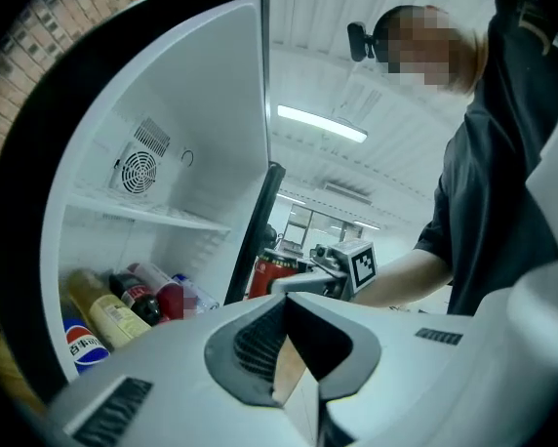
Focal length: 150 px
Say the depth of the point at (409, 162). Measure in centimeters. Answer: Maybe 206.1 cm.
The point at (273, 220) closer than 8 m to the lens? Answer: yes
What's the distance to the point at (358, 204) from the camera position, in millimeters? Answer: Close to 4017 mm.
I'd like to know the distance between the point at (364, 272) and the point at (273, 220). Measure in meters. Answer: 4.276 m
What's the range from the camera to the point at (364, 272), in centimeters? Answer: Looks like 20.9 cm.
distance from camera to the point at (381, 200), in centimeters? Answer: I'd estimate 363.8 cm.
